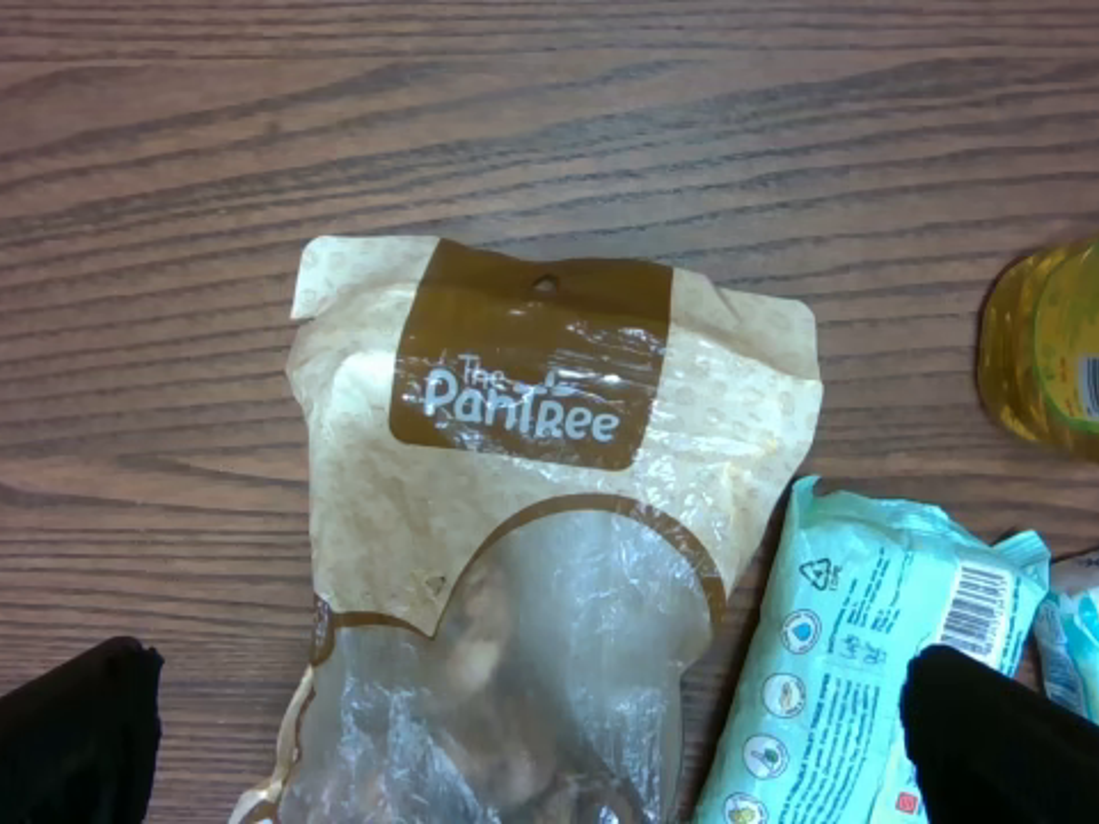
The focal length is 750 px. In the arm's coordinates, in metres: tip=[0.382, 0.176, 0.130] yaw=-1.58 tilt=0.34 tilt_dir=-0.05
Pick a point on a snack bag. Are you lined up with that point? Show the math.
Snack bag: pixel (564, 408)
Where the gripper would land: (546, 498)
Error right in the picture ~ 0.005 m
Error up in the picture ~ 0.026 m
Picture right, in the arm's axes = (cos(yaw), sin(yaw)) = (cos(-1.58), sin(-1.58)) = (-0.009, -1.000)
Picture up, in the arm's axes = (-sin(yaw), cos(yaw)) = (1.000, -0.009)
Move = error right * picture right + error up * picture up = 0.005 * (-0.009, -1.000) + 0.026 * (1.000, -0.009) = (0.026, -0.005) m
New position = tip + move = (0.382, 0.176) + (0.026, -0.005) = (0.408, 0.171) m
Distance to move = sqrt(0.026**2 + (-0.005)**2) = 0.026 m
Lined up (within 0.02 m)? 0.026 >= 0.02, so no
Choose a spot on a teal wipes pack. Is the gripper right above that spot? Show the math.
Teal wipes pack: pixel (889, 584)
Where the gripper would land: (546, 498)
Error right in the picture ~ 0.098 m
Error up in the picture ~ -0.025 m
Picture right, in the arm's axes = (cos(yaw), sin(yaw)) = (cos(-1.58), sin(-1.58)) = (-0.009, -1.000)
Picture up, in the arm's axes = (-sin(yaw), cos(yaw)) = (1.000, -0.009)
Move = error right * picture right + error up * picture up = 0.098 * (-0.009, -1.000) + (-0.025) * (1.000, -0.009) = (-0.026, -0.098) m
New position = tip + move = (0.382, 0.176) + (-0.026, -0.098) = (0.356, 0.078) m
Distance to move = sqrt((-0.026)**2 + (-0.098)**2) = 0.101 m
Lined up (within 0.02 m)? 0.101 >= 0.02, so no
